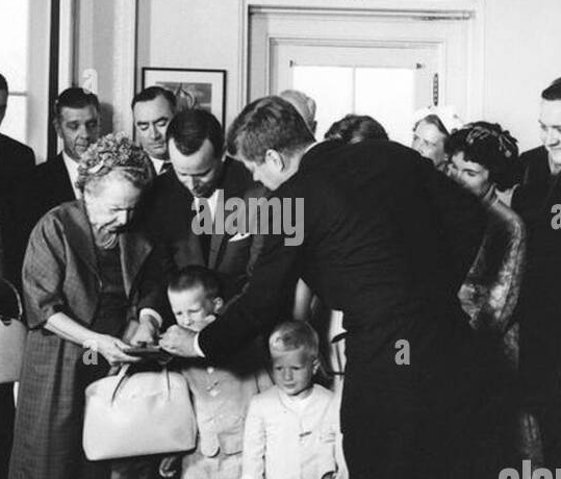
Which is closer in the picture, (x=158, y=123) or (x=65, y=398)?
(x=65, y=398)

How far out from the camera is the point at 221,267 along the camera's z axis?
125 inches

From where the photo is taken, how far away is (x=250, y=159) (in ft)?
8.38

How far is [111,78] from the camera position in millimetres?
4346

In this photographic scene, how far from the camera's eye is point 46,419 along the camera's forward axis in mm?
2825

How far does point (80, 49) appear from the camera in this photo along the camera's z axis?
4.33 meters

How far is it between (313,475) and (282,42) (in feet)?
8.19

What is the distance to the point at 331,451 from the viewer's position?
284 cm

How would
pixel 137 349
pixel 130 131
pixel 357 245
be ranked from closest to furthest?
pixel 357 245 → pixel 137 349 → pixel 130 131

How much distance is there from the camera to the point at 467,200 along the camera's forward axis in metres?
2.54

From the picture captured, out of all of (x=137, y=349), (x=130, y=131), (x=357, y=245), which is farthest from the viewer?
(x=130, y=131)

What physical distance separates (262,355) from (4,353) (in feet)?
3.12

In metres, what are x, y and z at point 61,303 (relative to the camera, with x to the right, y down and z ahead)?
(-0.66, 0.19, 2.82)

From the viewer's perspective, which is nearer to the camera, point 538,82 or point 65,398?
point 65,398

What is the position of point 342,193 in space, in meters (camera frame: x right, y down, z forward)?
(0.15, -0.11, 2.36)

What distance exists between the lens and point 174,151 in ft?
10.2

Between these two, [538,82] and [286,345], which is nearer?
[286,345]

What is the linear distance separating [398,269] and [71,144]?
188 centimetres

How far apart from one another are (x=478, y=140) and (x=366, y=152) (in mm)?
856

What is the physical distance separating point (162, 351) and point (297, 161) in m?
0.72

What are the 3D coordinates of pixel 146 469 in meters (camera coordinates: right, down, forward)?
(-0.44, 0.74, 3.01)

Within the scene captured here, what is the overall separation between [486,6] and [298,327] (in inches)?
96.7

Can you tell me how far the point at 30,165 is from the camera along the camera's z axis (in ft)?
12.6
